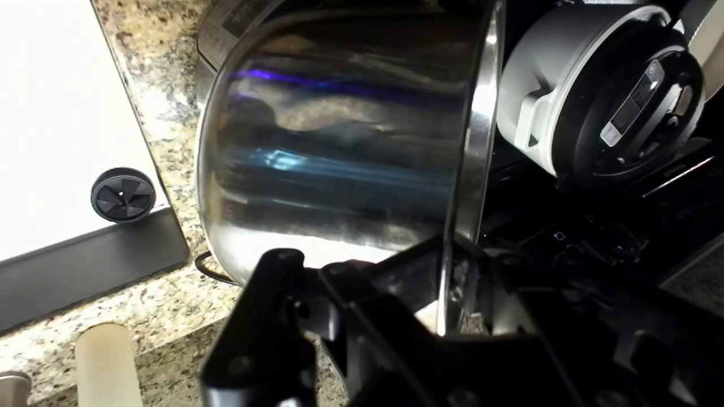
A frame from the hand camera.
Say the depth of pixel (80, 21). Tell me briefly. Its depth is about 49.0cm.
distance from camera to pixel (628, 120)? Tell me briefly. Its depth is about 52.2cm.
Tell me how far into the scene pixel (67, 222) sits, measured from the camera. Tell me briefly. That's 60.3cm.
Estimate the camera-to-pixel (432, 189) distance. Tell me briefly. It's 14.1cm away.
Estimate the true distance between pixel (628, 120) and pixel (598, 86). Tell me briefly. ~7.3cm
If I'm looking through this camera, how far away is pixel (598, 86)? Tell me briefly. Approximately 48.9cm.
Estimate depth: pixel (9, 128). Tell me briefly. I'd estimate 51.2cm.
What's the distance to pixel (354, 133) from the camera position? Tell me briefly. About 14.5cm from the camera.
